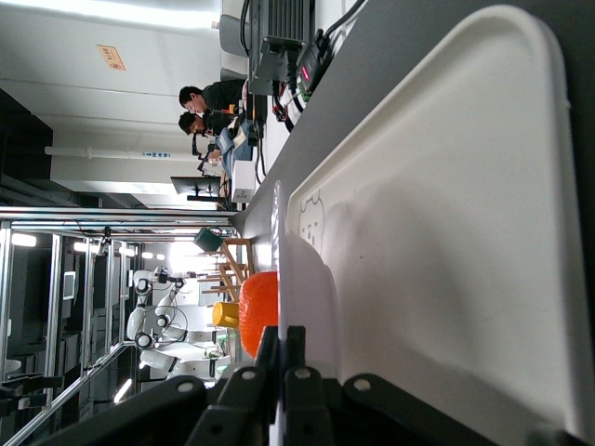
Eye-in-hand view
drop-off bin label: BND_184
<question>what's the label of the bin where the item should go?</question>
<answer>the item should go in the bin labelled BND_184.</answer>
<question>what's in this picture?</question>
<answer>a sideways view of a lab with a pale tray on a dark table, a rounded orange object and a yellow mug by a black gripper, and people and white robot arms in the background.</answer>
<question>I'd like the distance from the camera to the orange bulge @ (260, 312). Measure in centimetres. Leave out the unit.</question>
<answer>21.9</answer>
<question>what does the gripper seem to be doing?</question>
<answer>holding a thin white item by the tray</answer>
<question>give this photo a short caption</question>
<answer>a robot gripper's sideways view of a pale tray on a dark table in a lab.</answer>
